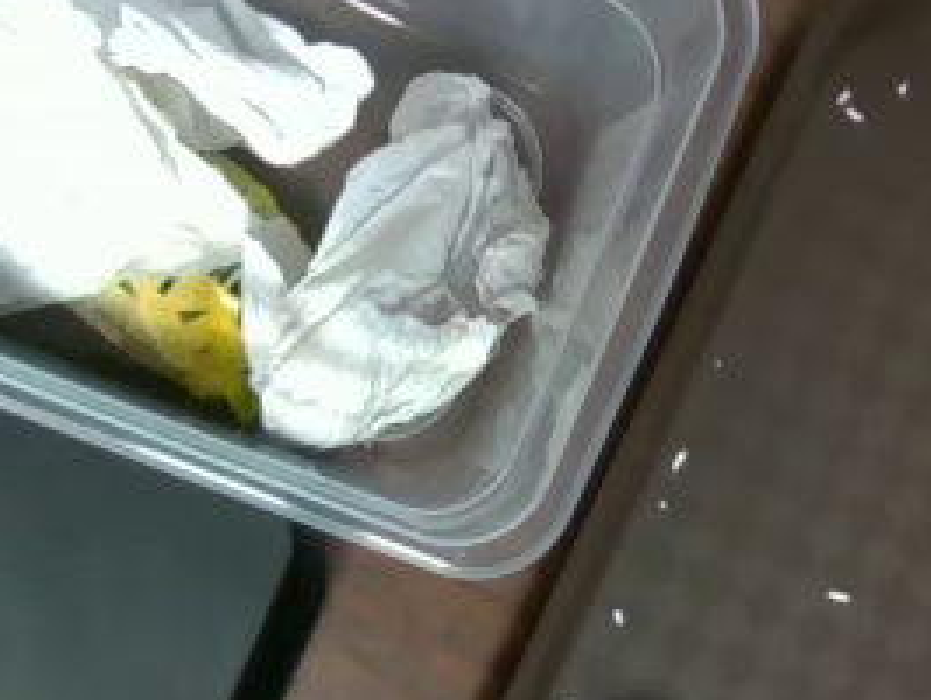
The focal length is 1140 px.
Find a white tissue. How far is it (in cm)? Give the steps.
Location: (372, 334)
Edge pixels: (263, 414), (512, 159)
Apparent size = sqrt((512 - 263)^2 + (414 - 159)^2) = 356 px
Real size ≈ 8.8 cm
Distance from the camera = focal length * real size / apparent size = 1140 * 8.8 / 356 = 28.2 cm
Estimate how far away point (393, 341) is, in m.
0.26
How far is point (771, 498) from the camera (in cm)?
32.2
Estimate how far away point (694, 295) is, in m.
0.32
